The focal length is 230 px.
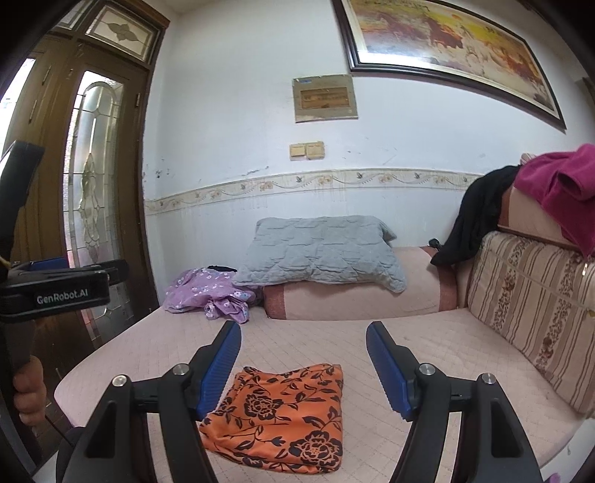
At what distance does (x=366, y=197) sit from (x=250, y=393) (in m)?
0.982

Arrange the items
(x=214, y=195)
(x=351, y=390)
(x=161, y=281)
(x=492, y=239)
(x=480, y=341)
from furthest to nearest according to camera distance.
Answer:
(x=161, y=281) → (x=214, y=195) → (x=492, y=239) → (x=480, y=341) → (x=351, y=390)

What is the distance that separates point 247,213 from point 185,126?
0.748 metres

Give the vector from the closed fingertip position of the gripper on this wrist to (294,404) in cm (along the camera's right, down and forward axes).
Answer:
(-1.4, 23.4, 24.4)

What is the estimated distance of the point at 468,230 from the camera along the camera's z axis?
2.296 feet

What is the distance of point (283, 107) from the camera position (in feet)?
3.371

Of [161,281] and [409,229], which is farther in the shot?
[161,281]

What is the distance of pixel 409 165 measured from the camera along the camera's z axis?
0.995m

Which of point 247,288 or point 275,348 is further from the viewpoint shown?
point 247,288

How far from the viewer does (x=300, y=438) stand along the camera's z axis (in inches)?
11.05

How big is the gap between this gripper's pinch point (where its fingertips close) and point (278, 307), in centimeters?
79.7

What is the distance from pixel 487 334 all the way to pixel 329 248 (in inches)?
26.43

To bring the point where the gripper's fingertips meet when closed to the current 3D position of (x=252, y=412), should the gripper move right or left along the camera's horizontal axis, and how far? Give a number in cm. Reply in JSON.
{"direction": "left", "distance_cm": 9.5}

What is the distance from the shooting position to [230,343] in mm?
106

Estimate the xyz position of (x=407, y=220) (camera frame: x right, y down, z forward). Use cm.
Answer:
(53.4, -21.0, 105.4)

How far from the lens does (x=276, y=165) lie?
110.2cm

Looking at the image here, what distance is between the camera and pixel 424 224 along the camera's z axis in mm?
1041

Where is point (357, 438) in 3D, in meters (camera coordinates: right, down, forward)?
(0.103, 0.329, 0.321)

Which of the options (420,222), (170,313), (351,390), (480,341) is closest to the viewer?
(351,390)

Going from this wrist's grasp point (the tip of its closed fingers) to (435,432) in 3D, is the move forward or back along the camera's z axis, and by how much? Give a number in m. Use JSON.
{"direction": "back", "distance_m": 0.083}

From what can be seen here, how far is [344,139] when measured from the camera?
1.024m

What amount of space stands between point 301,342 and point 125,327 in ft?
3.538

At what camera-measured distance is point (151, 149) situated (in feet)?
3.777

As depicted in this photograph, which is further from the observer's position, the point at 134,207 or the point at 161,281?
the point at 161,281

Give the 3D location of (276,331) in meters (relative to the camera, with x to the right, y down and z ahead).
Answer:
(-0.089, 0.245, 0.779)

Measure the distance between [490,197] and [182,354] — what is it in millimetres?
1247

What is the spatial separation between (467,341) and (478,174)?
0.951 m
